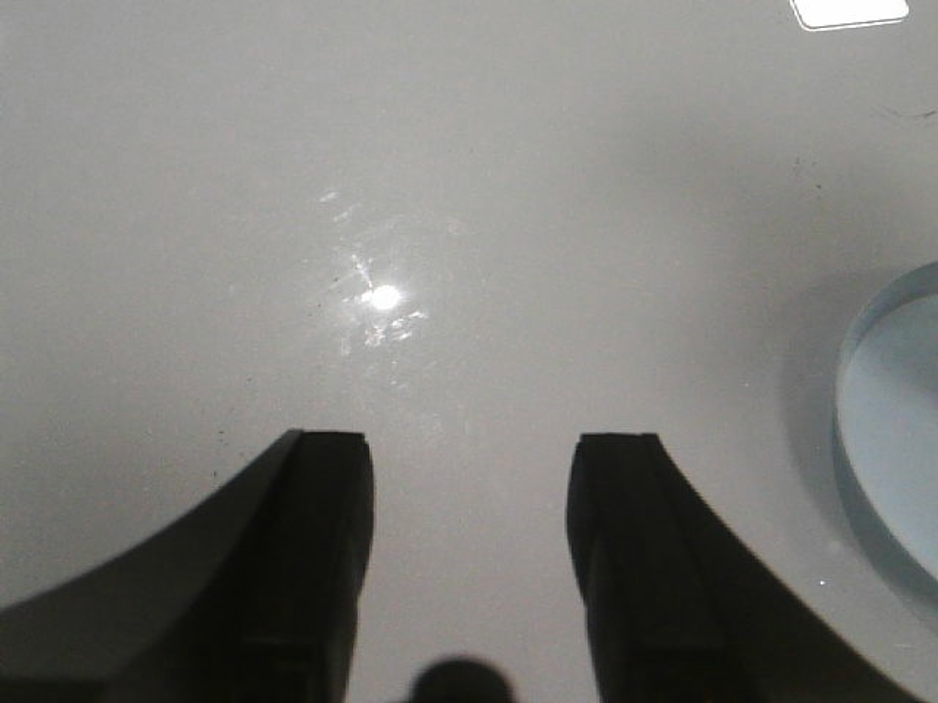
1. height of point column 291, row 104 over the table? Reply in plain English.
Its height is 0 mm.
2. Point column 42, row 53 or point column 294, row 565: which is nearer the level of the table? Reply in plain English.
Point column 42, row 53 is lower.
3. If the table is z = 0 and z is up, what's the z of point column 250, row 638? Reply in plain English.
Its height is 260 mm.
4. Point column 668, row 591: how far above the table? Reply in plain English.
Its height is 256 mm.
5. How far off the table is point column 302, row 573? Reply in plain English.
Its height is 255 mm.
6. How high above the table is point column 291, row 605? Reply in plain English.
Its height is 258 mm.
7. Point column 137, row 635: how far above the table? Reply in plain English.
It's 271 mm up.
